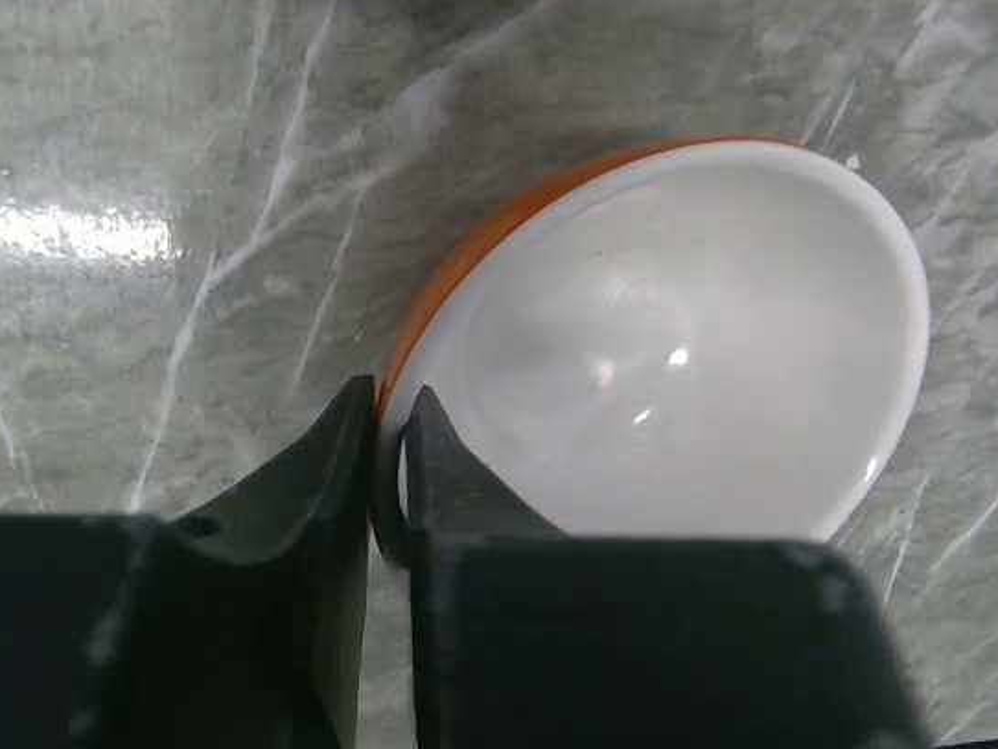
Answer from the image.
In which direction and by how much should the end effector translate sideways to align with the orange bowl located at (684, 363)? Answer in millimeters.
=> right by 72
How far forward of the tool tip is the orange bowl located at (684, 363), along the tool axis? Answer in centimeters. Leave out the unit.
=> 2.6
